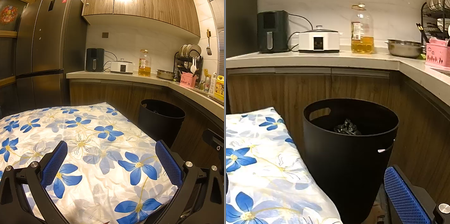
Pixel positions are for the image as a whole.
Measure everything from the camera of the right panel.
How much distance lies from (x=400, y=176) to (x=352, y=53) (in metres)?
1.109

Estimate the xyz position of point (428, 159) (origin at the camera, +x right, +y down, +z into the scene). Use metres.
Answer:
(0.294, 0.148, 0.557)

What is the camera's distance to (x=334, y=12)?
1.323 metres

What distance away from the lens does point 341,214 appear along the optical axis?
1.422 ft

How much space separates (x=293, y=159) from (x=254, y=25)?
1314mm

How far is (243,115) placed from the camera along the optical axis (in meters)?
0.645

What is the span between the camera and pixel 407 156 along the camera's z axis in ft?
2.537

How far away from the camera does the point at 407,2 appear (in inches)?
49.55

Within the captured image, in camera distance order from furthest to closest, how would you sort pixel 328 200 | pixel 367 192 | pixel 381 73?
1. pixel 381 73
2. pixel 367 192
3. pixel 328 200

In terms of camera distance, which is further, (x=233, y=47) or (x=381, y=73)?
(x=233, y=47)

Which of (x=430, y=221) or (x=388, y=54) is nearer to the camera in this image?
(x=430, y=221)

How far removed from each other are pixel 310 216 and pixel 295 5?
1464 millimetres

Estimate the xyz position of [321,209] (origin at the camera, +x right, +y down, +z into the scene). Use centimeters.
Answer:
(-2.1, 14.5, 26.3)

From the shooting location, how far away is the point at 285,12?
46.97 inches

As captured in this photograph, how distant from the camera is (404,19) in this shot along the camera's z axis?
51.74 inches

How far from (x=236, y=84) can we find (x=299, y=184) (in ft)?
2.885

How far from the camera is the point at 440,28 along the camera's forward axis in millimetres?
1013
